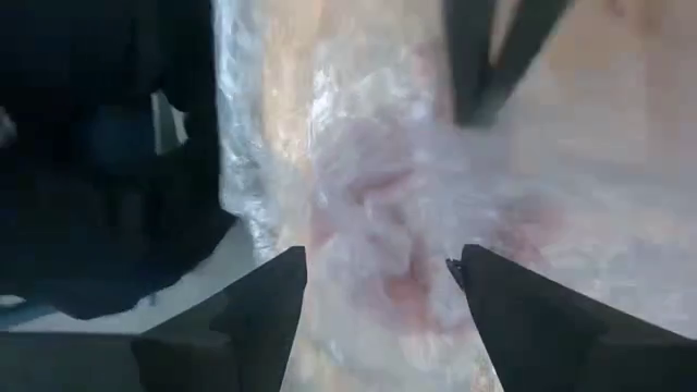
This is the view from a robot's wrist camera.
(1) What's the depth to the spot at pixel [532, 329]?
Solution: 72 millimeters
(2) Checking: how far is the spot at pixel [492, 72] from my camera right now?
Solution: 99 millimeters
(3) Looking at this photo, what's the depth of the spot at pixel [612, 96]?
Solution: 184 millimeters
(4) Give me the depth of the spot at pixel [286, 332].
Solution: 85 millimeters
